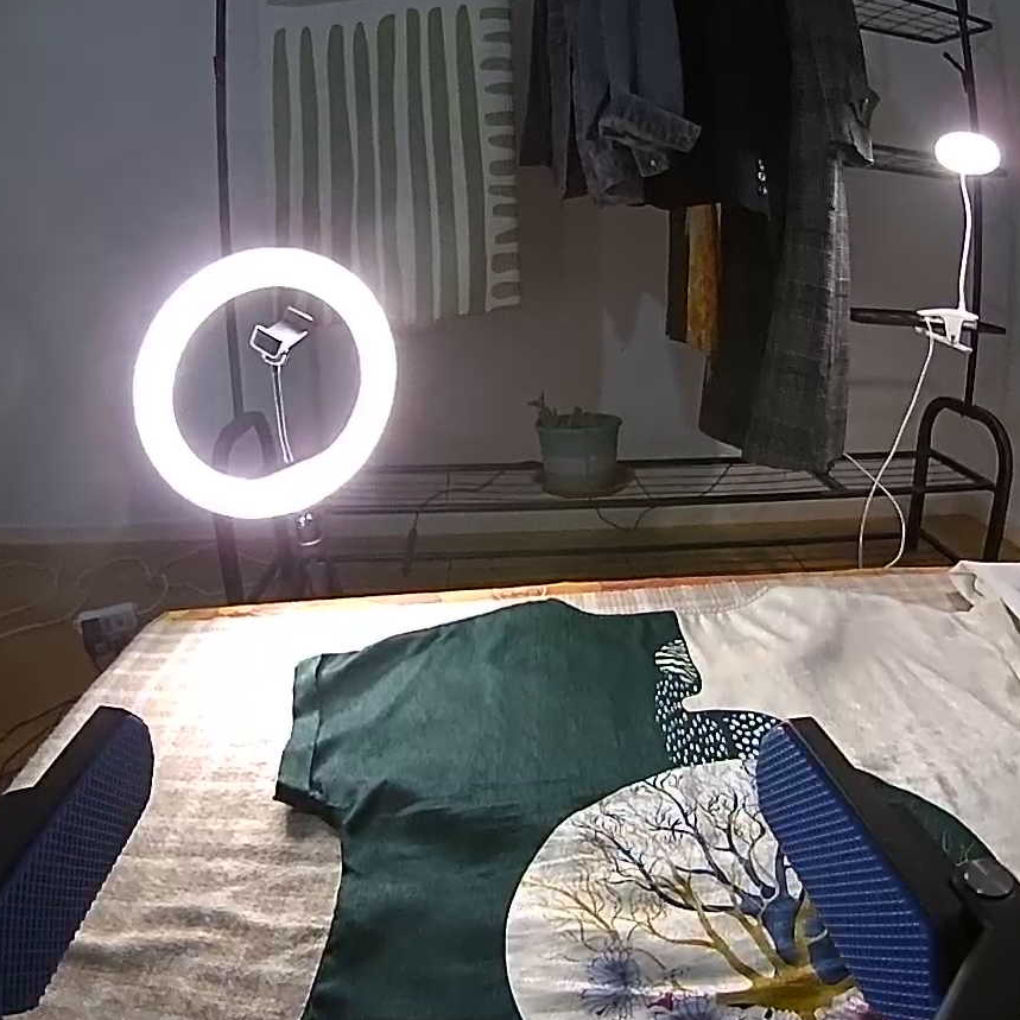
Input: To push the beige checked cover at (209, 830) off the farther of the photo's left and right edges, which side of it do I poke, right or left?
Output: left
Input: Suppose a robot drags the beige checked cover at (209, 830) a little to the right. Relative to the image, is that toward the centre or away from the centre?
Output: toward the centre
